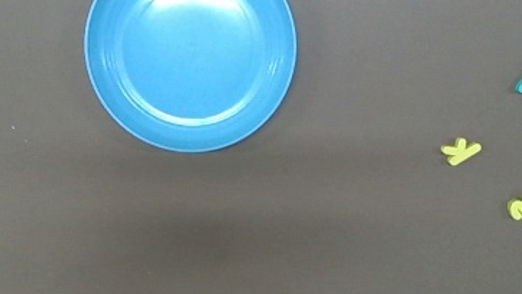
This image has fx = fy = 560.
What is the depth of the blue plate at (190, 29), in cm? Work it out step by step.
Actual span ≈ 19.6 cm
Opposite edges: (86, 45), (295, 45)
Apparent span = 295 - 86 = 209 px
Depth = focal length * actual span / apparent span = 560 * 19.6 / 209 = 52.5 cm
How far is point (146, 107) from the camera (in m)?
0.545
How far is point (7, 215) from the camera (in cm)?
57.4
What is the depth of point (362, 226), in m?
0.564
